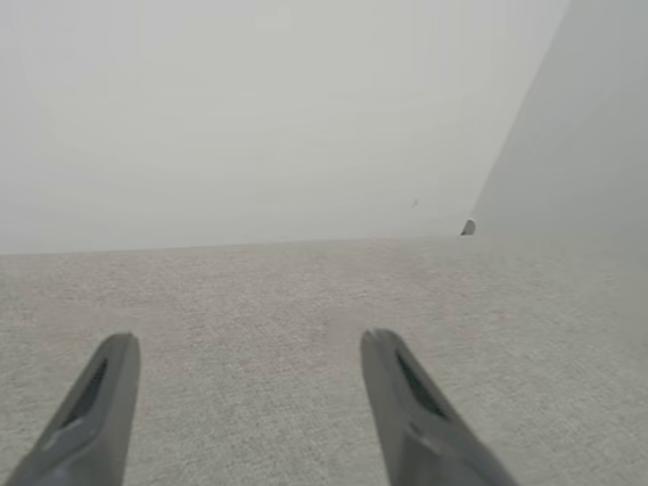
The surface at (43, 390) appears at a camera distance of 0.200 meters.
The distance from the surface at (589, 163) to the surface at (202, 169) is 0.615 meters.
Along the camera's viewing axis, the surface at (636, 211) is 1.017 meters out.
